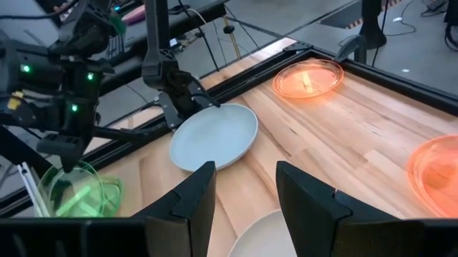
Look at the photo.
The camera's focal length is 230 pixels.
- The off-white plate at [213, 138] is how far from the camera?
- It's 50.1cm away.
- Estimate how far the off-white plate at [213, 138] sits to the left or right of the gripper tips.
- Should be 4.2cm to the left.
